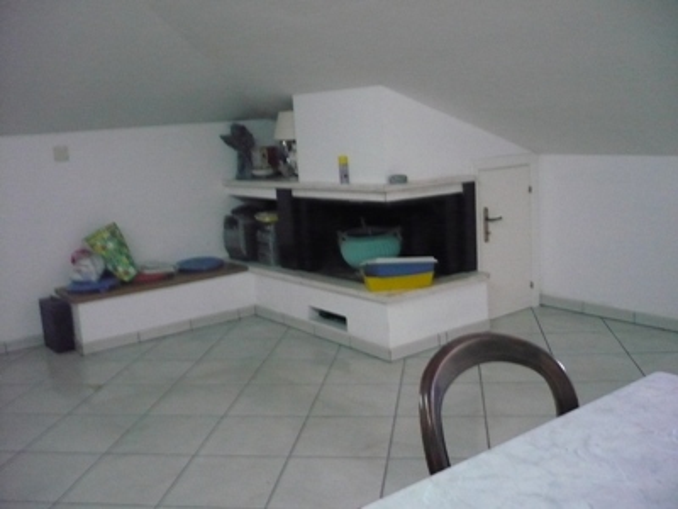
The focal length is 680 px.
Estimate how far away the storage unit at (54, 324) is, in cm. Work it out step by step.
Endpoints: (53, 295), (60, 352)
Real size ≈ 40.1 cm
Size in the image = √((60 - 53)² + (352 - 295)²) = 57 px
Depth = focal length × real size / size in the image = 680 × 40.1 / 57 = 478.4 cm
